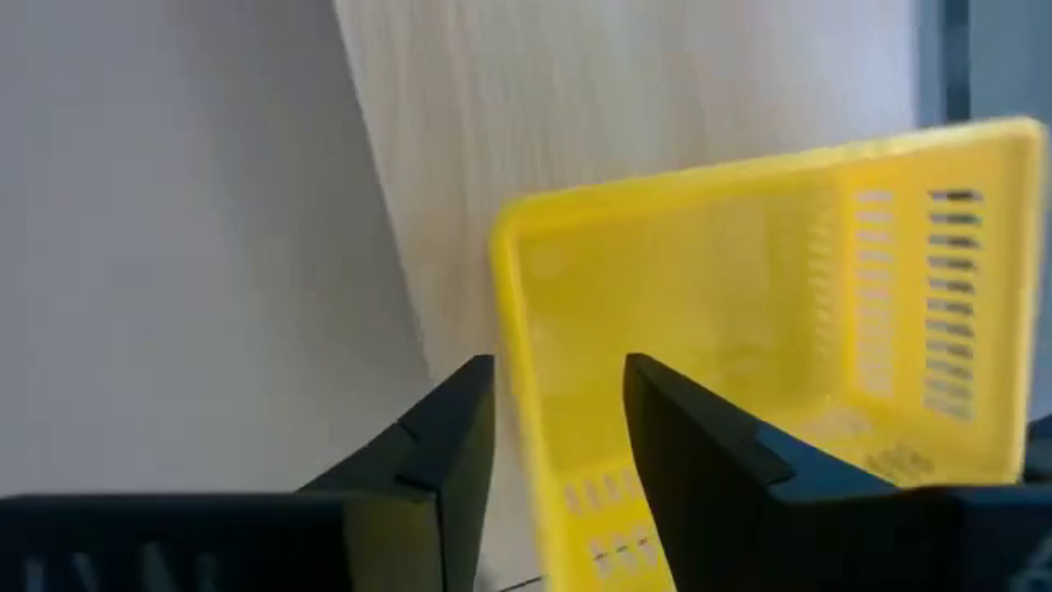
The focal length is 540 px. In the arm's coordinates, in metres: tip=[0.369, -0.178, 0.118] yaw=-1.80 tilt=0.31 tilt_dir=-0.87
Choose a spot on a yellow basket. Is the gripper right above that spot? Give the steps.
Yellow basket: pixel (816, 273)
Spot straight below the gripper: (502, 315)
Gap right in the image ≈ 0.135 m
Gap up in the image ≈ 0.015 m
Image right, in the arm's axes = (cos(yaw), sin(yaw)) = (cos(-1.80), sin(-1.80)) = (-0.227, -0.974)
Image up, in the arm's axes = (-sin(yaw), cos(yaw)) = (0.974, -0.227)
Move = gap right * image right + gap up * image up = 0.135 * (-0.227, -0.974) + 0.015 * (0.974, -0.227) = (-0.016, -0.135) m
Goal = tip + move = (0.369, -0.178) + (-0.016, -0.135) = (0.353, -0.313) m
Distance to move = sqrt((-0.016)^2 + (-0.135)^2) = 0.136 m
Lined up (within 0.02 m)? 0.136 >= 0.02, so no
